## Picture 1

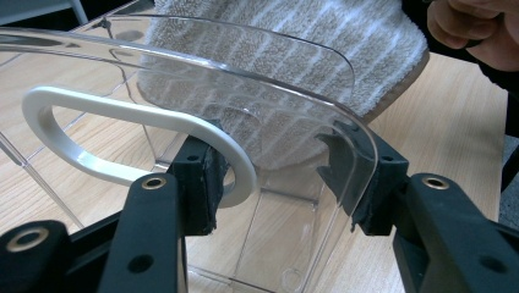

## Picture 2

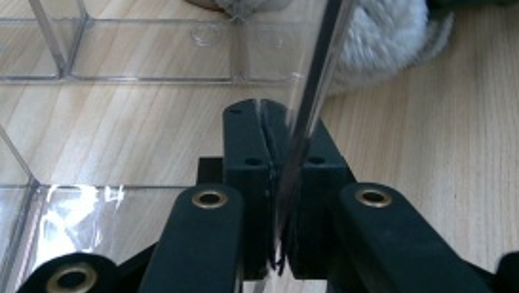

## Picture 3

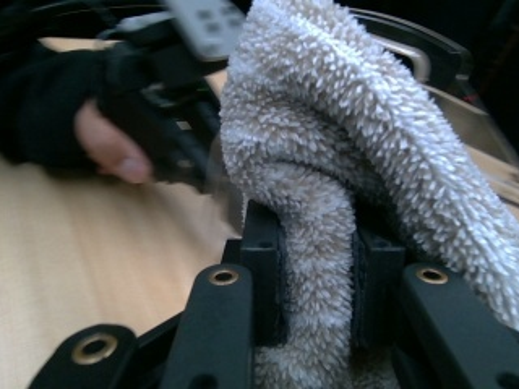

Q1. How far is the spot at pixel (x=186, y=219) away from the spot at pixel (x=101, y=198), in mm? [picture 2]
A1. 94

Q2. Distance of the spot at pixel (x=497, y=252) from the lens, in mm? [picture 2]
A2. 152

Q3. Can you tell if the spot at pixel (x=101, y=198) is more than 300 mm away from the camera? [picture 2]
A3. nope

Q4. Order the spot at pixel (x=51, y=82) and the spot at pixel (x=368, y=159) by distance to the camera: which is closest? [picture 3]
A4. spot at pixel (x=368, y=159)

